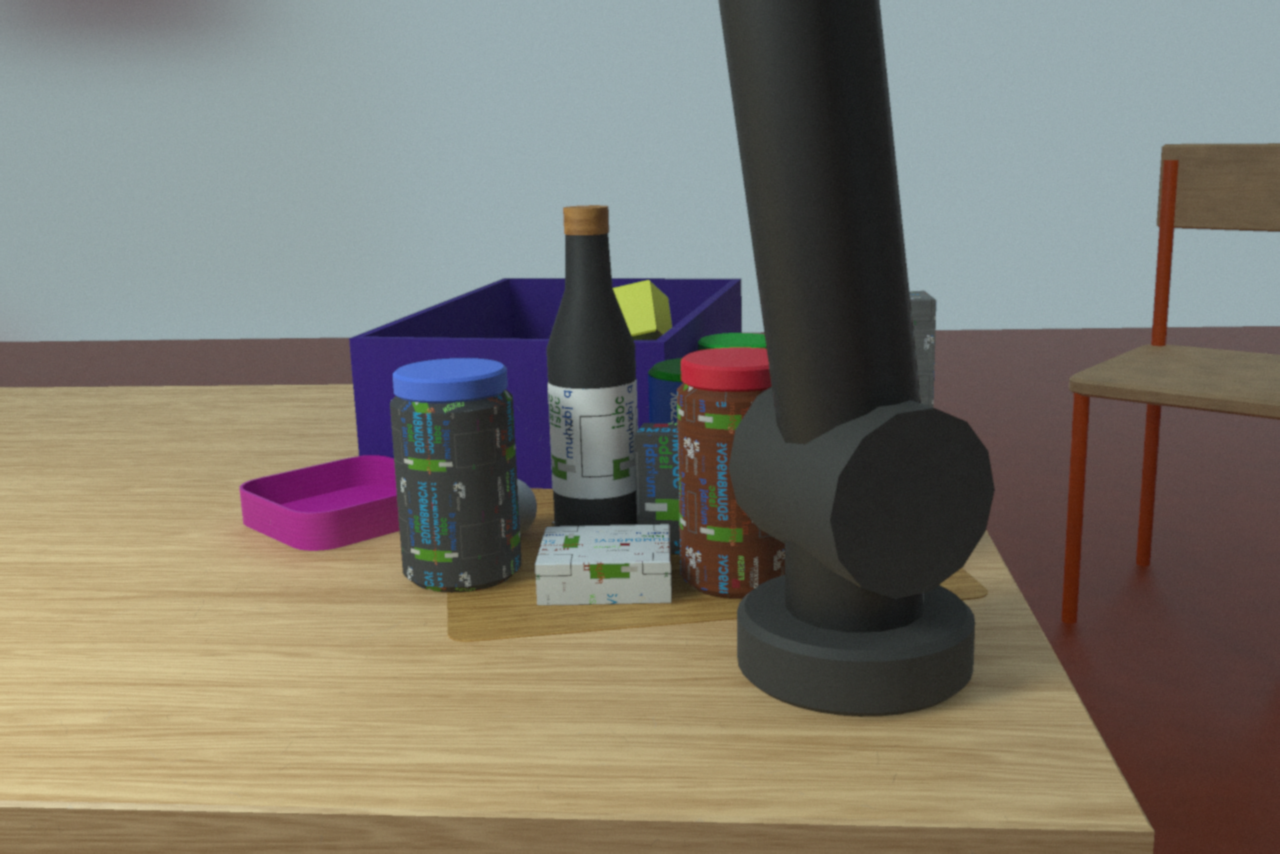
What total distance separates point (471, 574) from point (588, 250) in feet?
0.727

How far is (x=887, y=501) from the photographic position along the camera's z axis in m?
0.607

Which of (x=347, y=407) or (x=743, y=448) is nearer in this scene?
(x=743, y=448)

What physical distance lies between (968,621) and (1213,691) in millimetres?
1642

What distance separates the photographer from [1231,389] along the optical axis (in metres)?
2.136

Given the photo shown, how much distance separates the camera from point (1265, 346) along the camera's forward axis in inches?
193.21

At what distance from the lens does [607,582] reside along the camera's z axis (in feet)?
2.538

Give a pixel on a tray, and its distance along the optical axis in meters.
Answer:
[323,496], 1.008 meters

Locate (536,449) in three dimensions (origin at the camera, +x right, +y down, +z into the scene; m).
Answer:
(-0.082, 0.018, 1.016)

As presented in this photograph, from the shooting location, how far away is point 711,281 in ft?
4.361

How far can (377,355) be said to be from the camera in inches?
40.50

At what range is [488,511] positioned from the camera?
0.793 meters

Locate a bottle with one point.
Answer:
[591, 384]

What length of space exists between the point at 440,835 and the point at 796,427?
252 mm

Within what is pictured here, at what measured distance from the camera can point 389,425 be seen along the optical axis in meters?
1.041

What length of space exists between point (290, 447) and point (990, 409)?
3.179 metres

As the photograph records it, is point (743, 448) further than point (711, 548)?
No

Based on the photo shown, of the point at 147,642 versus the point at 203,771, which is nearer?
the point at 203,771

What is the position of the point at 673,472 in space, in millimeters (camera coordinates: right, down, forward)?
(22, 30, 848)
